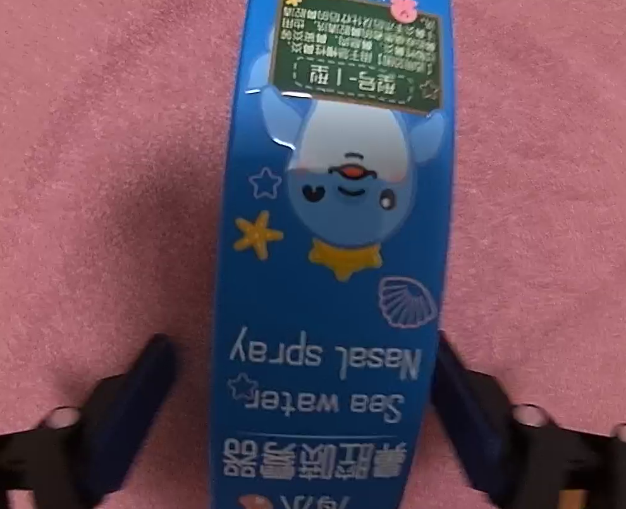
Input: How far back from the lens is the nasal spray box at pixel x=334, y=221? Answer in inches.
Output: 2.9in.
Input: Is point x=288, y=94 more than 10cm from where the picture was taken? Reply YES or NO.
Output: NO.
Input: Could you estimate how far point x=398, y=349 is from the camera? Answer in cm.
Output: 7.5cm.
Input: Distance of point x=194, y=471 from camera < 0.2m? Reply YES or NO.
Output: YES.
